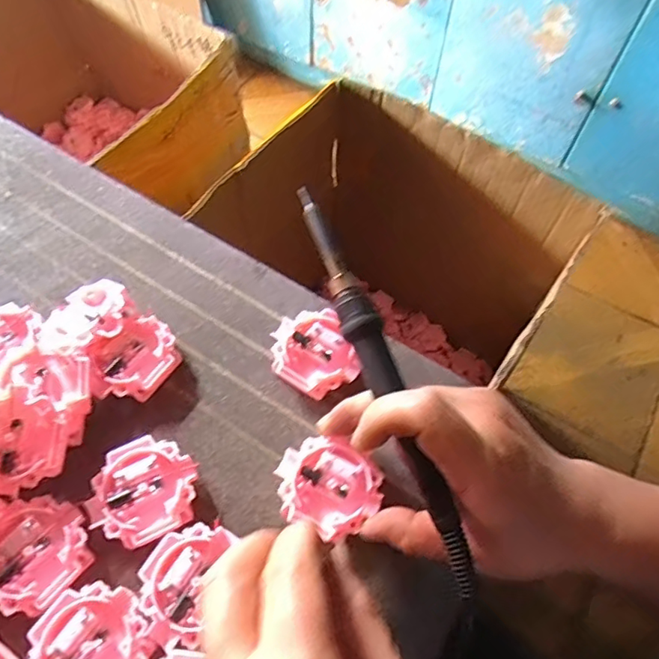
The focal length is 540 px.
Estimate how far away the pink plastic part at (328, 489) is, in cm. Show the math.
Endpoints: (277, 492), (382, 493)
Physical size ≈ 5.5 cm
Size in pixels = sqrt((382 - 277)^2 + (493 - 492)^2) = 105 px
Depth = focal length * physical size / size in pixels = 540 * 5.5 / 105 = 28.3 cm
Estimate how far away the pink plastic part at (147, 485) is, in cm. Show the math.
Endpoints: (84, 503), (192, 503)
Physical size ≈ 5.7 cm
Size in pixels = 192 - 84 = 108 px
Depth = focal length * physical size / size in pixels = 540 * 5.7 / 108 = 28.5 cm
